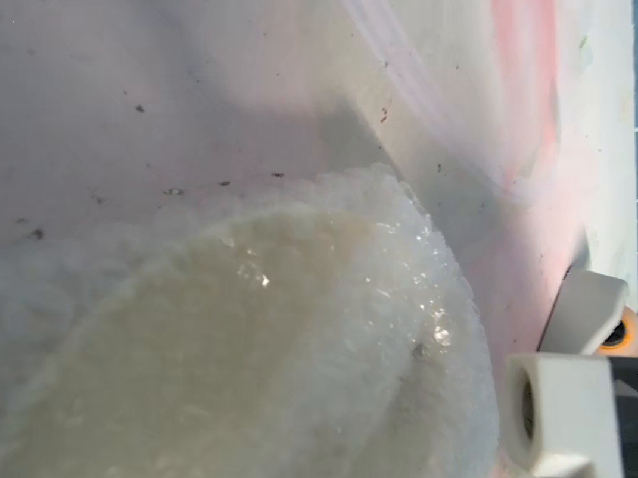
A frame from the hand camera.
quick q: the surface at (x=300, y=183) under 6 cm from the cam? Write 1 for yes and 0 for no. 0
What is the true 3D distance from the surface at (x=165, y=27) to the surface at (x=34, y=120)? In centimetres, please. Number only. 3.3
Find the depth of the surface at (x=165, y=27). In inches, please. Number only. 4.1
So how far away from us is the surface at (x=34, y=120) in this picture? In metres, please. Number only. 0.093
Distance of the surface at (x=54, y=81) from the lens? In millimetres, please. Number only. 94
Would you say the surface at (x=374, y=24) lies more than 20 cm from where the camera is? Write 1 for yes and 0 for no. 0
